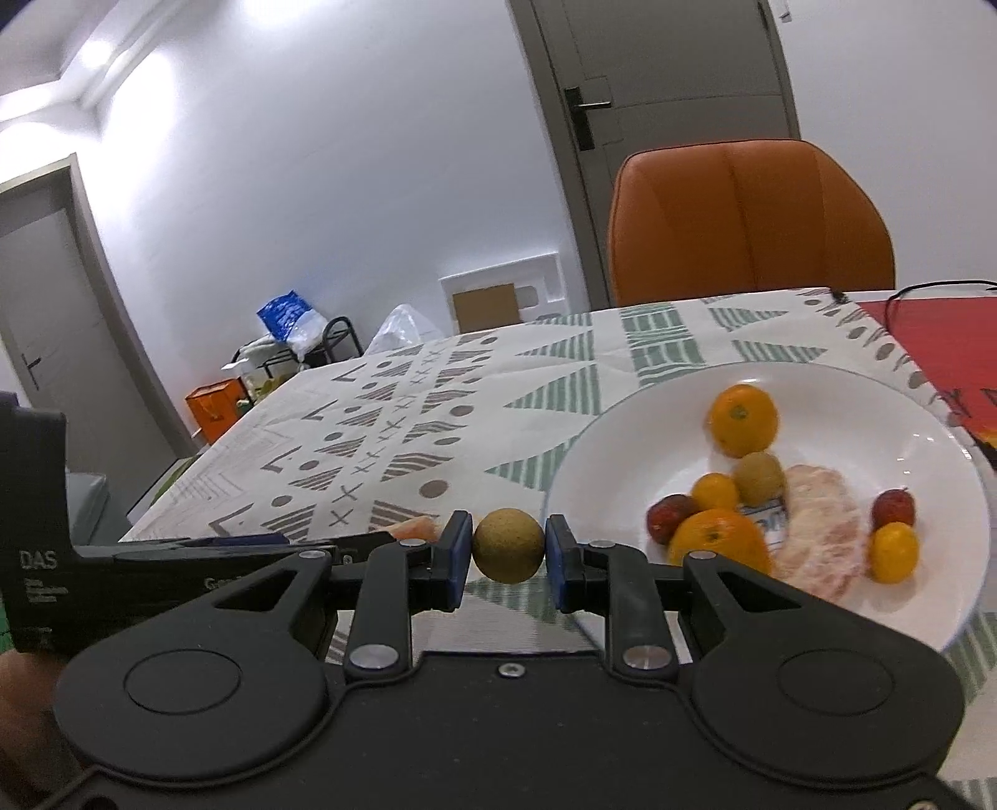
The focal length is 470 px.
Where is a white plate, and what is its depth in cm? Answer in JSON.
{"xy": [648, 448], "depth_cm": 23.8}
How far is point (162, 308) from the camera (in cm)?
202.6
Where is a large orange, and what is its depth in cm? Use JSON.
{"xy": [742, 417], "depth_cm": 21.3}
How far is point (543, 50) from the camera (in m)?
1.195
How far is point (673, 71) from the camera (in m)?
1.153
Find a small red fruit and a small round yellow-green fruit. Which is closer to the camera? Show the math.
Small red fruit: pixel (666, 516), depth ≈ 18.5 cm
Small round yellow-green fruit: pixel (506, 549), depth ≈ 11.8 cm
Depths: 11.8 < 18.5
Answer: small round yellow-green fruit
